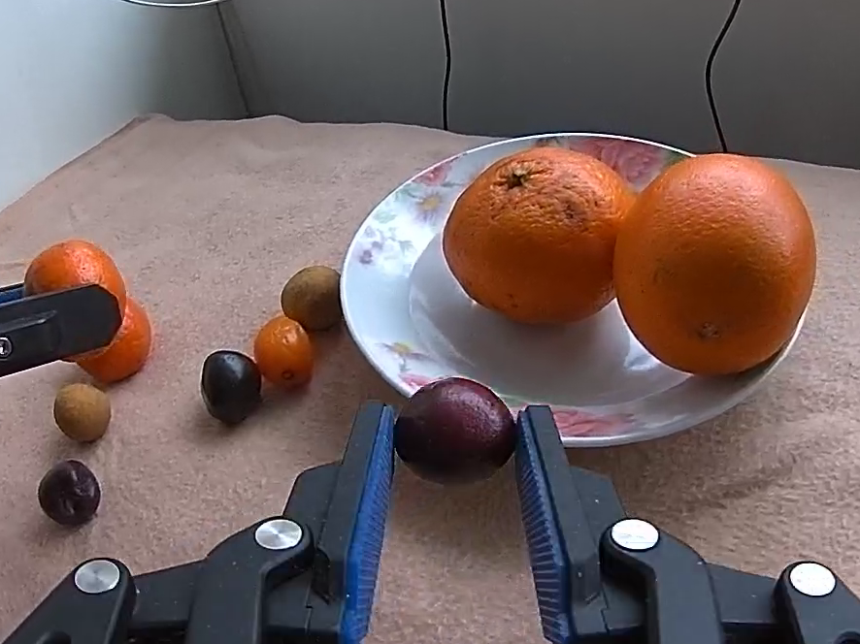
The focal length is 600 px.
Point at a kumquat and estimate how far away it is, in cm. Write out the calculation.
Location: (284, 352)
Opposite edges: (259, 329), (309, 380)
Size in the image = √((309 - 259)² + (380 - 329)²) = 71 px
Actual size ≈ 2.8 cm
Distance = focal length × actual size / size in the image = 600 × 2.8 / 71 = 23.7 cm
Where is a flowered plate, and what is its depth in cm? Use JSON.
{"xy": [386, 260], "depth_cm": 24.4}
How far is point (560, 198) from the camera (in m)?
0.20
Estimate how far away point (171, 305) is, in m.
0.28
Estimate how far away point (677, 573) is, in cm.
6.8
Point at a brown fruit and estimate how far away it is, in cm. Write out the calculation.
Location: (314, 299)
Opposite edges: (308, 267), (313, 332)
Size in the image = √((313 - 308)² + (332 - 267)²) = 65 px
Actual size ≈ 2.7 cm
Distance = focal length × actual size / size in the image = 600 × 2.7 / 65 = 24.9 cm
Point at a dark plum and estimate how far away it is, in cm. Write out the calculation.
Location: (456, 444)
Opposite edges: (414, 394), (493, 473)
Size in the image = √((493 - 414)² + (473 - 394)²) = 112 px
Actual size ≈ 2.3 cm
Distance = focal length × actual size / size in the image = 600 × 2.3 / 112 = 12.3 cm
